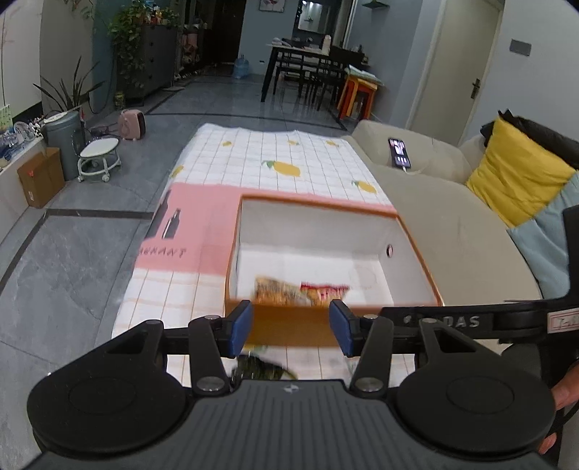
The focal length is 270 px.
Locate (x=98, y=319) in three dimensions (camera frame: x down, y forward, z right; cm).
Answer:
(26.5, 71.8, -65.1)

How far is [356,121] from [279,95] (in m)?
1.268

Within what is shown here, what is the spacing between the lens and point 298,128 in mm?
2428

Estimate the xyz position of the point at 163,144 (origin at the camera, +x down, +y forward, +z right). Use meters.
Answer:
(-0.707, 1.721, -0.919)

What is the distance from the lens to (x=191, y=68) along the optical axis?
13.333ft

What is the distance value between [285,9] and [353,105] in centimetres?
289.5

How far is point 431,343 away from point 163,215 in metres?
0.577

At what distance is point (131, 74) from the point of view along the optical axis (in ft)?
6.886

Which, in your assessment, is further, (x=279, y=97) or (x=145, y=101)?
(x=279, y=97)

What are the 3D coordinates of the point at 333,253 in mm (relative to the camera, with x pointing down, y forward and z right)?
(24, 543, 87)

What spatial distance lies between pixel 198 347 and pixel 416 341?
0.076 meters

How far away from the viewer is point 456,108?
2.254 metres

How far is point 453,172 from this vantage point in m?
1.084

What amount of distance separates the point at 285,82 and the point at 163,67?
2.237 meters

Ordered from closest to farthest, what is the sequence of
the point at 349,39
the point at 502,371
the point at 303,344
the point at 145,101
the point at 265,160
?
1. the point at 502,371
2. the point at 303,344
3. the point at 265,160
4. the point at 145,101
5. the point at 349,39

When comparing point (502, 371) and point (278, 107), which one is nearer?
point (502, 371)

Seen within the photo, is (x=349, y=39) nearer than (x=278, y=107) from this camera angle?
No

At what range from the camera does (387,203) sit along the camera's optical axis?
2.465 ft

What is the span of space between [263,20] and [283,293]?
515.2 cm

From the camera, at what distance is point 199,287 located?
43.0cm

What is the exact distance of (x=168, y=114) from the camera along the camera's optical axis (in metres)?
2.280

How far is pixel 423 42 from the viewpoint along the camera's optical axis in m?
1.775

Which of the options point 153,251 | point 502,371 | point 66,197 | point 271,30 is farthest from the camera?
point 271,30
